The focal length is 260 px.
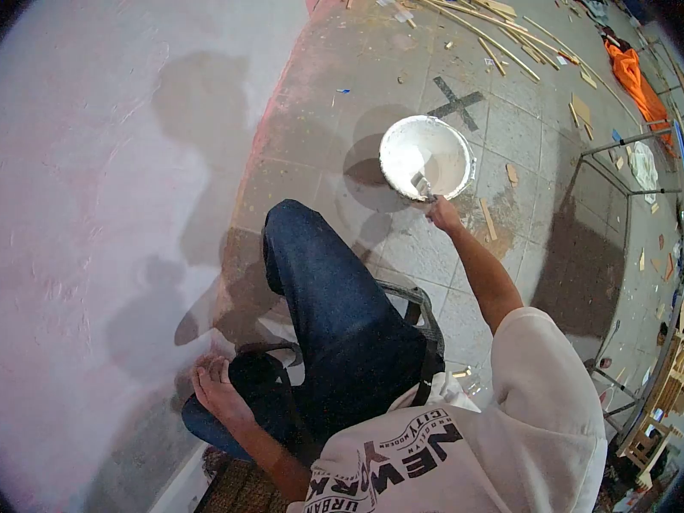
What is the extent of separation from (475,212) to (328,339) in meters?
0.812

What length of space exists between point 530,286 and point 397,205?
0.697 m

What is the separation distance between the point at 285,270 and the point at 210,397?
277mm

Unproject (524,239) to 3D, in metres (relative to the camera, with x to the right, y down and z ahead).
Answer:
(0.786, -0.079, 0.933)

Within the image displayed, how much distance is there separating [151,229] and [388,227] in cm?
79.6

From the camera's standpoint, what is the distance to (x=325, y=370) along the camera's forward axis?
449 millimetres

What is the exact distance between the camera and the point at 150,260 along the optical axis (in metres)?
0.607

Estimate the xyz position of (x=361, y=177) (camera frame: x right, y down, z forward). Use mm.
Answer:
(76, -300, 967)

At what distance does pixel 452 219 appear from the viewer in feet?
1.971

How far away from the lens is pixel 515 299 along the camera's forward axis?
360 millimetres

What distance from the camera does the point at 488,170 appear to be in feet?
3.060

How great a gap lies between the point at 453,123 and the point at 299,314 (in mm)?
961

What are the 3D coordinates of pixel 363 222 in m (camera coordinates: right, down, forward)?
(0.081, -0.126, 0.976)

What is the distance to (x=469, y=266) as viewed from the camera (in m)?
0.490

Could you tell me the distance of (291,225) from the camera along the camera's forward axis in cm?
46.7

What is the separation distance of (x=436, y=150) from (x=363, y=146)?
28.5 centimetres

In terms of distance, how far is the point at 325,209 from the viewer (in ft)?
3.270

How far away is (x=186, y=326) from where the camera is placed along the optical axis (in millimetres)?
833
